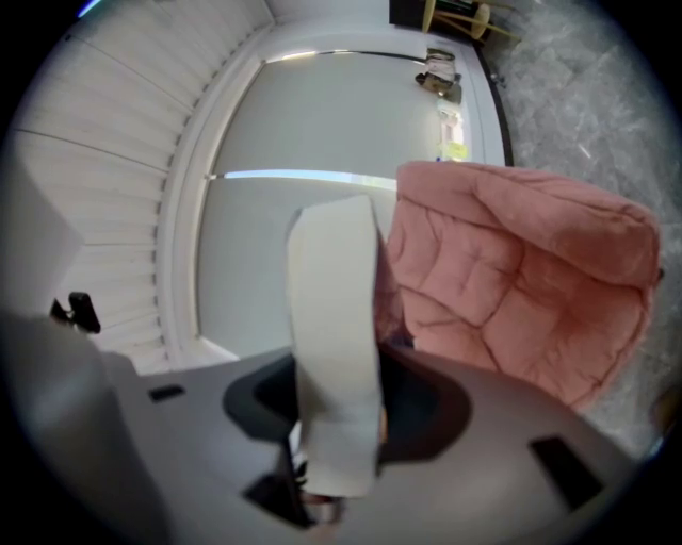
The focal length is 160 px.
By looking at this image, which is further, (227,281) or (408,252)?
(227,281)

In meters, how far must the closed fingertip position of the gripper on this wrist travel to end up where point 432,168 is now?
0.56

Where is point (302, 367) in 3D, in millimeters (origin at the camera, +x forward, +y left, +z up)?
(86, 26, -61)

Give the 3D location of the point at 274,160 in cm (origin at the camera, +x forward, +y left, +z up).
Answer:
(110.6, 57.3, 88.1)

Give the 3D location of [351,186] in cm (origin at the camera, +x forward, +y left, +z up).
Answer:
(104.5, -4.5, 56.4)

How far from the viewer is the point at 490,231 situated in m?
0.40

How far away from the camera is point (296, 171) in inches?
42.87

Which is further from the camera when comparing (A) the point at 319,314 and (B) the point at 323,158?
(B) the point at 323,158

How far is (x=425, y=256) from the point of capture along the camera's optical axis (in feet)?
1.93

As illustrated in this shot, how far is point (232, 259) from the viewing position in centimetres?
123.6

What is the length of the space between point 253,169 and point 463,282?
1.64 metres

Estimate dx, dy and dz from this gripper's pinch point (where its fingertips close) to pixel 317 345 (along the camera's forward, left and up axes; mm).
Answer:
(-19, 9, 8)

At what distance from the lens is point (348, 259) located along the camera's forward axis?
0.09 meters

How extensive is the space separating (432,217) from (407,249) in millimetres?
156

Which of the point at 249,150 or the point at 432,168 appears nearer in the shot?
the point at 432,168

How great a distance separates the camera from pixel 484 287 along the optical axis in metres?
0.45

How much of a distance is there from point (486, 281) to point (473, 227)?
19.1cm

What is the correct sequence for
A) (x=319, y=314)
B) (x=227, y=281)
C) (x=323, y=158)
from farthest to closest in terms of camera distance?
(x=227, y=281) → (x=323, y=158) → (x=319, y=314)

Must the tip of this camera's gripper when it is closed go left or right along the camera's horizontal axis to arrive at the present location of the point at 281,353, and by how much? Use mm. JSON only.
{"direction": "left", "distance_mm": 31}

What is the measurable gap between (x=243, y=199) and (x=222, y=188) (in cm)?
33.2

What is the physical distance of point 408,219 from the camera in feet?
1.93

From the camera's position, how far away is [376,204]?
103.4cm

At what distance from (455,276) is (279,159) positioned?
1.43 m

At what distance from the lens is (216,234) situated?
1.25 meters

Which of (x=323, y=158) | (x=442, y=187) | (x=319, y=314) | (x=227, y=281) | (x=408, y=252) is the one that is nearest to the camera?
(x=319, y=314)

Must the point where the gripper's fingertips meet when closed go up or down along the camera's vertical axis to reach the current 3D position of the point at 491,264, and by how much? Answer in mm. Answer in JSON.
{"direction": "up", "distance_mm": 64}

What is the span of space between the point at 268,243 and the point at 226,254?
47.3cm
